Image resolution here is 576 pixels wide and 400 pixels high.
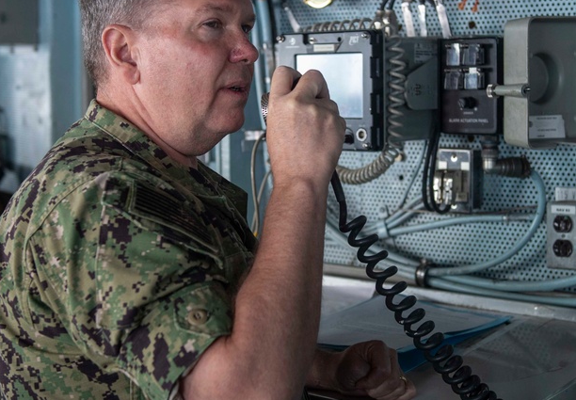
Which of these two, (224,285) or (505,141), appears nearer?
(224,285)

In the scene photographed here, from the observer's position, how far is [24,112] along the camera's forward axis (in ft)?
13.7

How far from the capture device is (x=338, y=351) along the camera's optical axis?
1765mm

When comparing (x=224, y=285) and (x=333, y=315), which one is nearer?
(x=224, y=285)

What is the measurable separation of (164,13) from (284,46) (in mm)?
835

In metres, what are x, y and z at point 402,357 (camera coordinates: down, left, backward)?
(0.34, -0.25, -1.78)

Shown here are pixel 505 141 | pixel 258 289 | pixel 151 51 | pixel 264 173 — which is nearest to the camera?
pixel 258 289

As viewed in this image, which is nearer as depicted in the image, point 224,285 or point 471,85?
point 224,285

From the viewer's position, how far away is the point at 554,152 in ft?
7.06

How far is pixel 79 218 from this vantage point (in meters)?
1.12

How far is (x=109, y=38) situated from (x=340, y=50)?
797mm

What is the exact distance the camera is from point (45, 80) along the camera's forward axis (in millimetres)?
3931

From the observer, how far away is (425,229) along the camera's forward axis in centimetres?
237

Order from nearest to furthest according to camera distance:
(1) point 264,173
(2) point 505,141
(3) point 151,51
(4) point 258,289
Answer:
(4) point 258,289 → (3) point 151,51 → (2) point 505,141 → (1) point 264,173

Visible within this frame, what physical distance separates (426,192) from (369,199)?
1.00ft

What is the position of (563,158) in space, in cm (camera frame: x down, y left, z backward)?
(-11, -73, -214)

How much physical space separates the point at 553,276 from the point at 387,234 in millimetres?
505

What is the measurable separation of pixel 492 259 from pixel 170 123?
1198mm

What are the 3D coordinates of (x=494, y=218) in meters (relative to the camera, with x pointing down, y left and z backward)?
(0.05, -0.57, -2.23)

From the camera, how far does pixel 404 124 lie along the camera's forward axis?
205 centimetres

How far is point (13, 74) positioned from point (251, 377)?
11.9 ft

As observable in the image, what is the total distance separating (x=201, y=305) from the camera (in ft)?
3.48

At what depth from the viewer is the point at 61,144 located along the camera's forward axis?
131 cm
